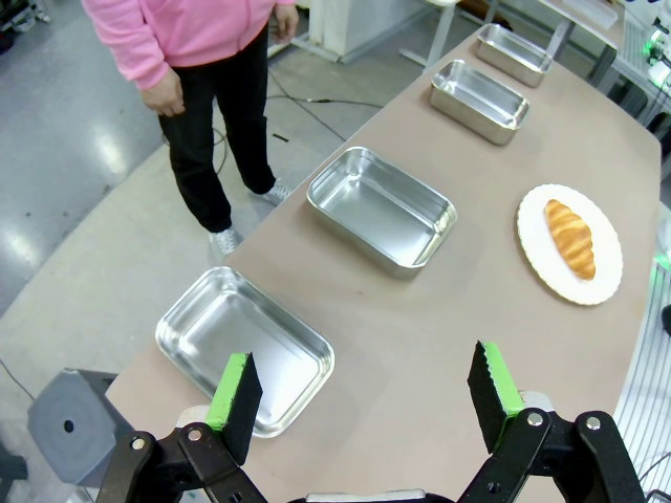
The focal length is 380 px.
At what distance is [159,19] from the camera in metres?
0.581

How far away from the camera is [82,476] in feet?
2.228

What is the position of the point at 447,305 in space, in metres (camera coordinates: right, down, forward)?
(0.150, 0.065, 0.494)

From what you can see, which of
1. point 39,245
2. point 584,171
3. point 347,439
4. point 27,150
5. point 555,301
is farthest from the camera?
point 27,150

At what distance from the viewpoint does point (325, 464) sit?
39.5 centimetres

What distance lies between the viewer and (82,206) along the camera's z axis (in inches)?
61.16

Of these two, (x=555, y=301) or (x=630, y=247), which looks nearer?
(x=555, y=301)

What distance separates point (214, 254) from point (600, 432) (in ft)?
4.930

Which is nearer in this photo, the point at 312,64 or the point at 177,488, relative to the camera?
the point at 177,488

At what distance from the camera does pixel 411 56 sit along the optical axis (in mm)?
2108

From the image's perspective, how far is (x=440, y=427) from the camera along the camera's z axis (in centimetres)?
42.1

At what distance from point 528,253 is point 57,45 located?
3560 mm

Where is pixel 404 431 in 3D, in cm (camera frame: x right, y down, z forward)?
(8.2, 20.8, 41.8)

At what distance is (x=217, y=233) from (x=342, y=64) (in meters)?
1.334

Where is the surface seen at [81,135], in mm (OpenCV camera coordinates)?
(-1444, -690, 1750)

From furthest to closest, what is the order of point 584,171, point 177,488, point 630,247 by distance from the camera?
1. point 584,171
2. point 630,247
3. point 177,488

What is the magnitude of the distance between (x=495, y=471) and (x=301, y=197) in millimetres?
497

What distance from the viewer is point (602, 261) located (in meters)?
0.534

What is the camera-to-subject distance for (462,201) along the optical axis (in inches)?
22.52

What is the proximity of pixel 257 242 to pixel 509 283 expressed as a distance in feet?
1.192

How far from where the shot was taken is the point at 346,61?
2102 mm

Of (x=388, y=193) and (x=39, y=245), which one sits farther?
(x=39, y=245)

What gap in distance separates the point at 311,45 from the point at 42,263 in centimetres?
195.8
